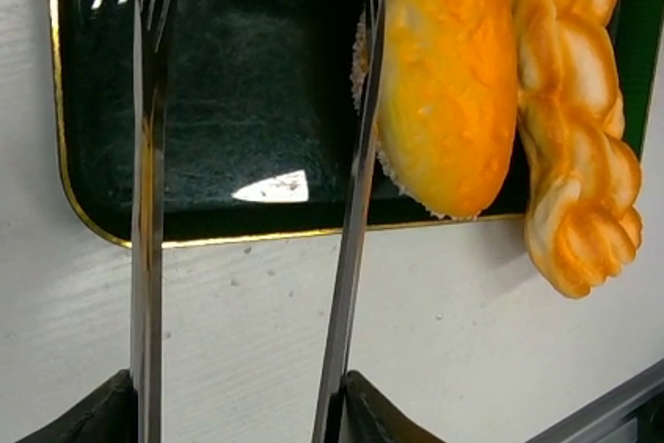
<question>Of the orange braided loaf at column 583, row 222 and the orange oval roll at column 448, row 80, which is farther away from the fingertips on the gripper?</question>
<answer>orange braided loaf</answer>
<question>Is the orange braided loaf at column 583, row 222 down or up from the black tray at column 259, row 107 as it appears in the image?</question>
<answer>down</answer>
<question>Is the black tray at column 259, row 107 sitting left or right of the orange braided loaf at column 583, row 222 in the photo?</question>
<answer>left</answer>
